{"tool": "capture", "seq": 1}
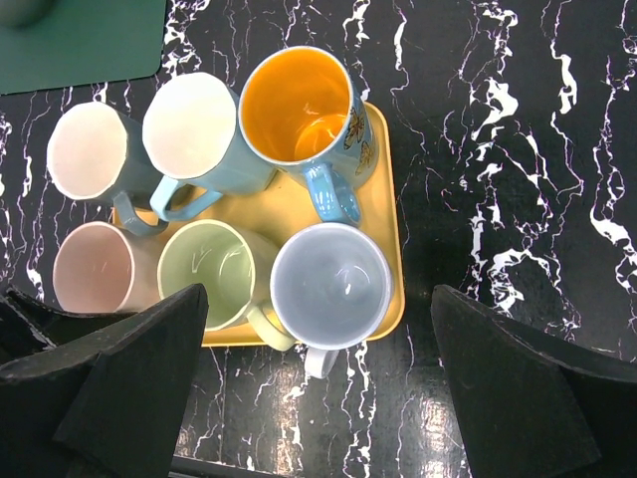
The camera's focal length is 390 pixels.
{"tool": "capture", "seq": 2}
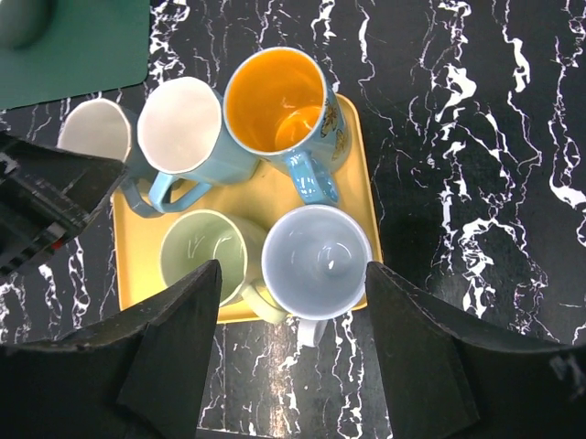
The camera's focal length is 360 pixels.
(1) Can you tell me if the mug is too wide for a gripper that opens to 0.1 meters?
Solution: nope
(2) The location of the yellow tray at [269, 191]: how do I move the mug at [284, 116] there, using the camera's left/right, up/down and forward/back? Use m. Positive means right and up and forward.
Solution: (-0.016, -0.076, +0.020)
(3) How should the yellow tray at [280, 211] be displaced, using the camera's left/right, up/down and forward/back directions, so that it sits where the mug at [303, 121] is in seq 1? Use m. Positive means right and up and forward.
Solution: (+0.025, +0.081, -0.024)
